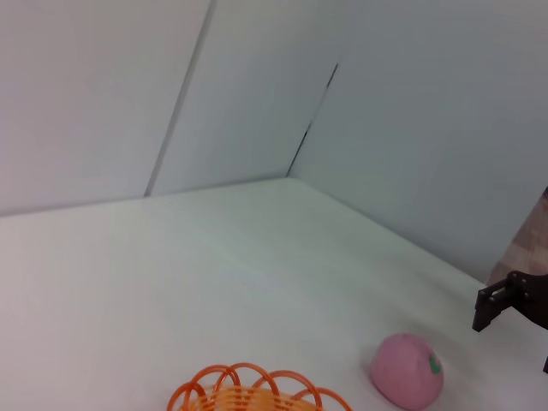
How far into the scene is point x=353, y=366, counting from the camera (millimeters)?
about 469 mm
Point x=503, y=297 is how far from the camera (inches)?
about 18.6 in
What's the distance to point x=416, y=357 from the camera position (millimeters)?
about 429 mm
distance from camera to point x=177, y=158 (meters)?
about 0.628 m
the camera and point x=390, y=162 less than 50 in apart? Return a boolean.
true
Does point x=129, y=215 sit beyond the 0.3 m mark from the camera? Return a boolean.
true
